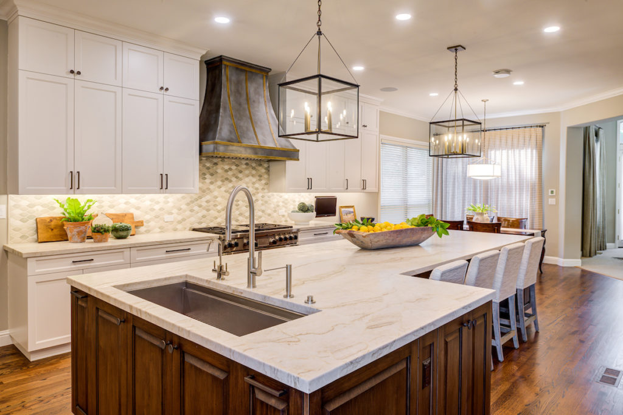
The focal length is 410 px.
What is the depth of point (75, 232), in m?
3.578
